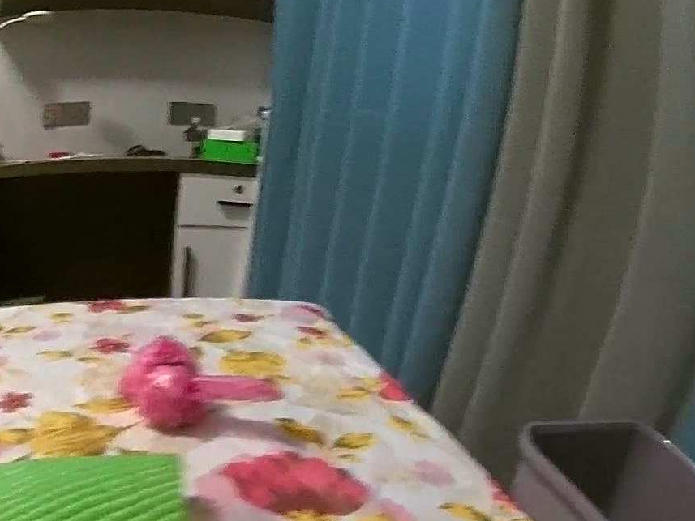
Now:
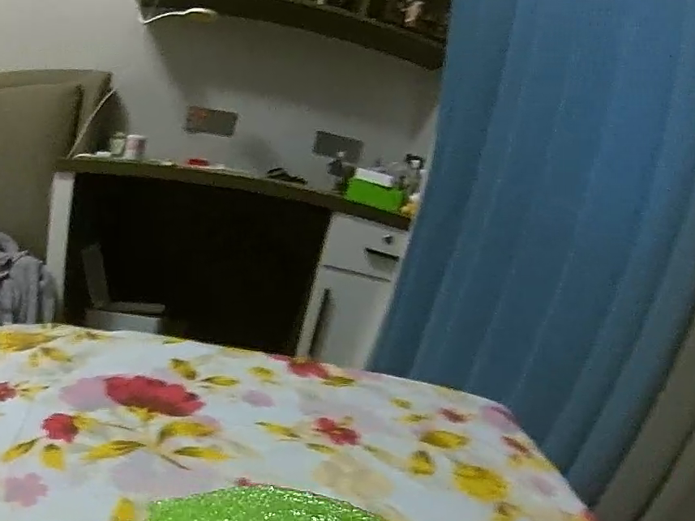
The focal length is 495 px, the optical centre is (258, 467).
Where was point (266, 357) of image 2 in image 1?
[71, 305]
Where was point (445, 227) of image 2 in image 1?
[286, 165]
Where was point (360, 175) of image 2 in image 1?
[212, 135]
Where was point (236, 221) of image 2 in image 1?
[94, 202]
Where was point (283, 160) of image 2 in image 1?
[140, 136]
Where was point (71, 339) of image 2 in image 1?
out of view
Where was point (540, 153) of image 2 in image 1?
[350, 73]
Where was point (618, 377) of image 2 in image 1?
[429, 252]
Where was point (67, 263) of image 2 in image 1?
out of view
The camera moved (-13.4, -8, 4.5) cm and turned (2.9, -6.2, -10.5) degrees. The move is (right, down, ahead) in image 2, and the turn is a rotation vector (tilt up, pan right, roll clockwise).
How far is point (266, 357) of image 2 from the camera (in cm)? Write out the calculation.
In image 1: (71, 305)
Lens distortion: too large to triangulate
Depth ≈ 50.8 cm
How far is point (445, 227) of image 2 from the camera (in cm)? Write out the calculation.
In image 1: (286, 165)
Lens distortion: too large to triangulate
Depth ≈ 99.1 cm
